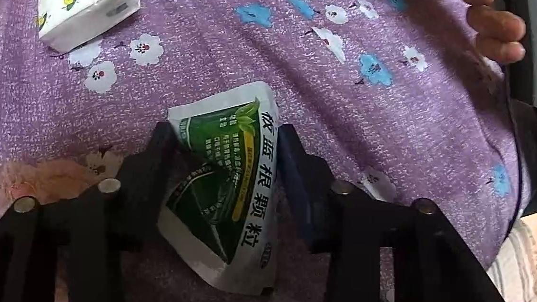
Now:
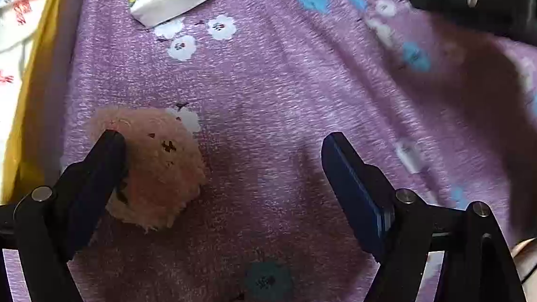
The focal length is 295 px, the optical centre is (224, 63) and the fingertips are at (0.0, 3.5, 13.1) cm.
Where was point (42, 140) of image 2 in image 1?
out of view
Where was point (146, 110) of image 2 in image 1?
[54, 165]
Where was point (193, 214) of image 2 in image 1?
[134, 280]
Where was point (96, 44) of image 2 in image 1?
[3, 78]
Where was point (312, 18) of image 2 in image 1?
[253, 33]
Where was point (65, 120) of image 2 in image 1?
out of view
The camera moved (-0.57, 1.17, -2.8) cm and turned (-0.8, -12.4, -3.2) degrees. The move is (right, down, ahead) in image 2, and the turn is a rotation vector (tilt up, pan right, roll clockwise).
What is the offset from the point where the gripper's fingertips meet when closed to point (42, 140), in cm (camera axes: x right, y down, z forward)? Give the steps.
Match in image 1: out of view, so can't triangulate
Estimated depth ≈ 11.8 cm
Right of the camera ≈ -8.7 cm
Down from the camera ≈ 3.7 cm
Offset = (right, down, depth) − fingertips = (-8.7, 3.7, 11.8) − (0.0, 3.5, 13.1) = (-8.7, 0.2, -1.3) cm
Is that point where the fingertips would close? no
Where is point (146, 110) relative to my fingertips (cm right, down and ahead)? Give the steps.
Match in image 1: (54, 165)
Lens distortion: too large to triangulate
Estimated depth ≈ 13.1 cm
Right of the camera ≈ -3.6 cm
Down from the camera ≈ 2.2 cm
Offset = (right, down, depth) − fingertips = (-3.6, 2.2, 13.1) − (0.0, 3.5, 13.1) = (-3.6, -1.3, 0.0) cm
Is that point where the fingertips would close? maybe
